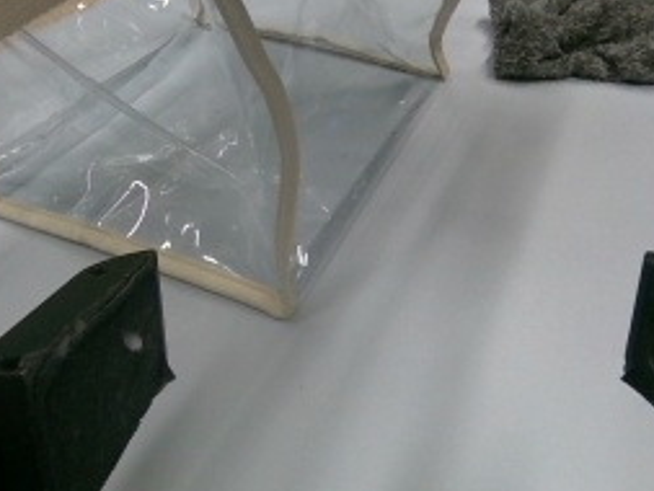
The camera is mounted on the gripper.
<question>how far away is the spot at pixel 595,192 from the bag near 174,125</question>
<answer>25 centimeters</answer>
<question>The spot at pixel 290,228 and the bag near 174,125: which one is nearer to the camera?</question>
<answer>the spot at pixel 290,228</answer>
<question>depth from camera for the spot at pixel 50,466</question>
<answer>6 centimeters</answer>
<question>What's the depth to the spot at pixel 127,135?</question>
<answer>34 centimeters</answer>
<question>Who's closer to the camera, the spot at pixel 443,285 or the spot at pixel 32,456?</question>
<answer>the spot at pixel 32,456</answer>
